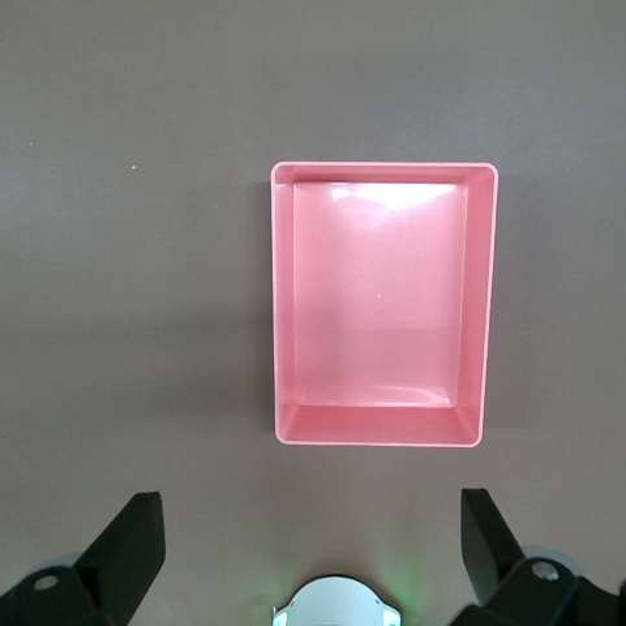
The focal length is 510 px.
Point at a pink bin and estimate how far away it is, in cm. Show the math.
Pixel: (382, 434)
Endpoints: (382, 445), (384, 163)
Apparent size = sqrt((384 - 382)^2 + (445 - 163)^2) = 282 px
True size ≈ 32.5 cm
Distance from the camera = focal length * true size / apparent size = 510 * 32.5 / 282 = 58.8 cm
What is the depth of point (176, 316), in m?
0.672
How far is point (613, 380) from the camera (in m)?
0.668
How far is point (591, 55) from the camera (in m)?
0.591
